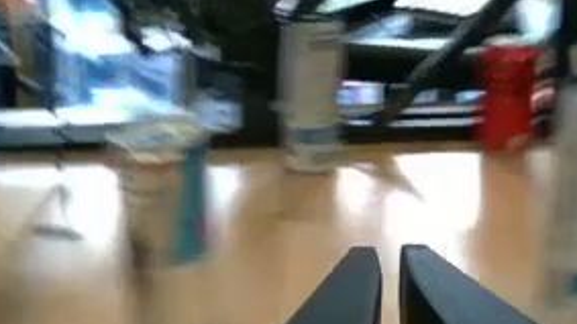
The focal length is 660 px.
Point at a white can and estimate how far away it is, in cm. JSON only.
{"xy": [312, 35], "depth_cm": 63.4}
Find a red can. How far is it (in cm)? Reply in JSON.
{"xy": [508, 49], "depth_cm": 69.5}
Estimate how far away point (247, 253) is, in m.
0.509
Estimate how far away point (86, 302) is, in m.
0.443
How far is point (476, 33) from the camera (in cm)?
74.9
